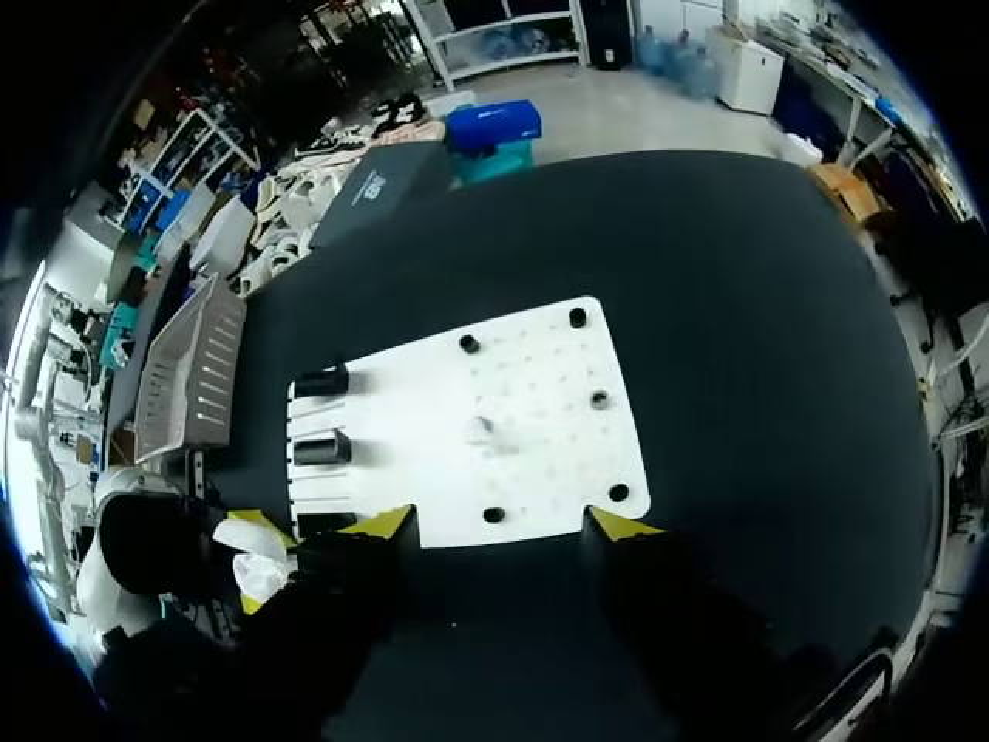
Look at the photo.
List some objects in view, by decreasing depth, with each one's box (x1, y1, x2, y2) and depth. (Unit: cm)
teal bin: [451, 141, 533, 184], 93.8 cm
blue bin: [447, 100, 542, 153], 88.2 cm
dark gray box: [309, 142, 454, 250], 55.5 cm
white perforated board: [287, 297, 651, 547], 21.8 cm

